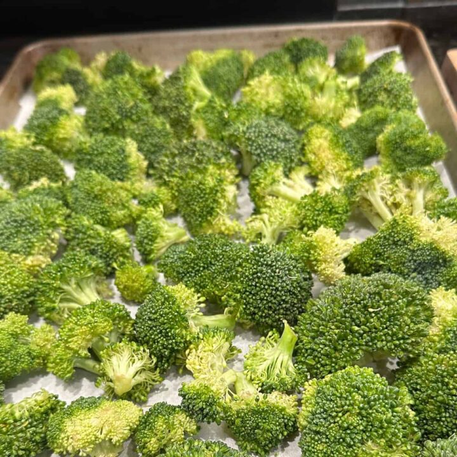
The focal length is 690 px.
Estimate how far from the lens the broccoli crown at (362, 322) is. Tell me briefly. The camera is 13.3 inches from the broccoli crown at (362, 322).
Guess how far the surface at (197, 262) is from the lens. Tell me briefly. Close to 15.6 inches.
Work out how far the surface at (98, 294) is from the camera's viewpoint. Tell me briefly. The surface at (98, 294) sits about 16.0 inches away.
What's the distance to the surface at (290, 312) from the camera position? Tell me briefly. I'd say 14.6 inches.
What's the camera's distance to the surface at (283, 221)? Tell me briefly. Roughly 16.2 inches.
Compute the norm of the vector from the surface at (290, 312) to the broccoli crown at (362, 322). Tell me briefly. Approximately 1.8 inches.
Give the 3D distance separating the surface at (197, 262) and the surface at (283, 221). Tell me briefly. 2.3 inches or so.
